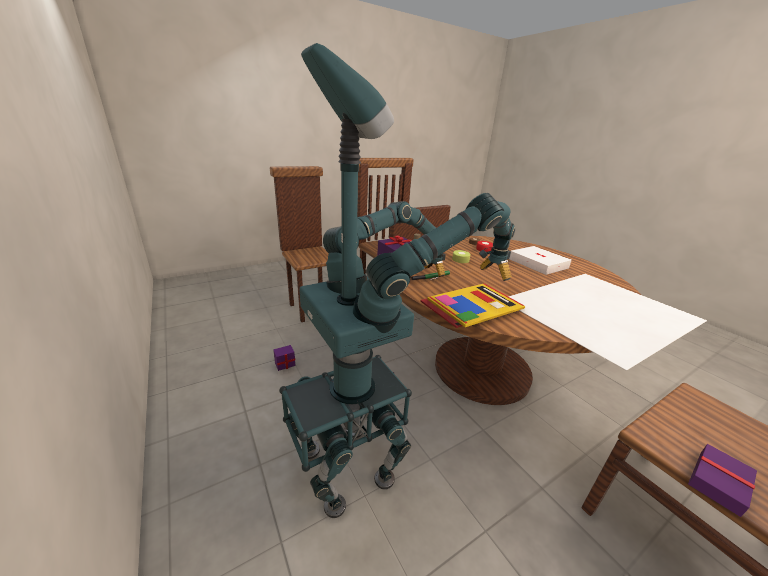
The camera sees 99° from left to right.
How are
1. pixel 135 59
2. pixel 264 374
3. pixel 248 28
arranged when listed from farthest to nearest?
pixel 248 28, pixel 135 59, pixel 264 374

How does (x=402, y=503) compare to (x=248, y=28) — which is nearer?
(x=402, y=503)

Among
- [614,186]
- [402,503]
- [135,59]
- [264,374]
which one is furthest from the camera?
[614,186]

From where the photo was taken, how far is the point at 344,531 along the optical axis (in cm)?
136.5

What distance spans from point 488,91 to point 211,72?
11.201 ft

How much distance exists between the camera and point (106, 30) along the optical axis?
246.1 cm

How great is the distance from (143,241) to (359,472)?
2979mm

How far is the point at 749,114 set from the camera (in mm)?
2638

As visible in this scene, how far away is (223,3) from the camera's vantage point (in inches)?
107.54

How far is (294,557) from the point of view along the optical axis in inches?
50.19

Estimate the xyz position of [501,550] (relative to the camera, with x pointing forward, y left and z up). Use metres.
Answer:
(1.333, -0.478, -1.069)

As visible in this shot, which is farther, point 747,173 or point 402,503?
point 747,173

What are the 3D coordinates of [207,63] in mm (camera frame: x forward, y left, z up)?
(2835, 1528, 1944)

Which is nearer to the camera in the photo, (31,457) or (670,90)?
(31,457)

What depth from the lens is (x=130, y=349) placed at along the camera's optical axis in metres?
1.804

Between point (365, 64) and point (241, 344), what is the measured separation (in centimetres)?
312.3

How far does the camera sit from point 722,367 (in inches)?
98.59

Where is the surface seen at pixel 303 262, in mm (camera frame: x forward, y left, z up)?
(2576, 633, 201)

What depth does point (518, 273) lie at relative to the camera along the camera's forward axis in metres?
1.979

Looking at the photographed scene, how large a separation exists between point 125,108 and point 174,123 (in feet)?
1.116

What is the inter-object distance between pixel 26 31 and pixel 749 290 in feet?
16.140

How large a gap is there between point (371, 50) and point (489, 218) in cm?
341.8

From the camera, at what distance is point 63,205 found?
4.171ft
